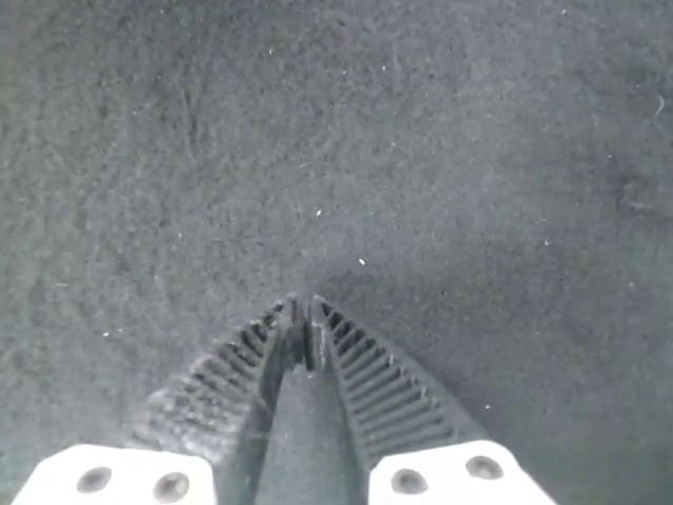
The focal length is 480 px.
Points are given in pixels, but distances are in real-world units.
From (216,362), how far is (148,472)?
0.030 metres

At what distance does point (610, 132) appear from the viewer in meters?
0.141

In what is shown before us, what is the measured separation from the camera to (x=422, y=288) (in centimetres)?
14.0

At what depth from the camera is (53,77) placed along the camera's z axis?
142 mm

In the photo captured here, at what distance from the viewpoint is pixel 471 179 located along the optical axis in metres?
0.142

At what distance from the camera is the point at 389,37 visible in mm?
142

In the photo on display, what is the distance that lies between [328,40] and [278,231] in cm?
5.9

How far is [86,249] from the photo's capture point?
141 millimetres

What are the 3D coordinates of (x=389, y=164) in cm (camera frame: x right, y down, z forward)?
(1.8, -2.4, 14.3)

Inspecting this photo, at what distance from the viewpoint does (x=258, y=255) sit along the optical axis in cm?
14.2

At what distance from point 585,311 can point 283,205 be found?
3.74 inches

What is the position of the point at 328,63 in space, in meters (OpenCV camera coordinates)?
(-0.001, -0.054, 0.141)

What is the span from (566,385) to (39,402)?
152 mm

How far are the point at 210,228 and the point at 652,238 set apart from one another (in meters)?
0.131

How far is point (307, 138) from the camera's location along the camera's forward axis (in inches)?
5.59

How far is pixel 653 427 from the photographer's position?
140 millimetres

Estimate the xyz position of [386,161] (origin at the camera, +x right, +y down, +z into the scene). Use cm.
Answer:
(1.7, -2.5, 14.3)

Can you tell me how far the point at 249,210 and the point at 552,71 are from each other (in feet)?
0.323
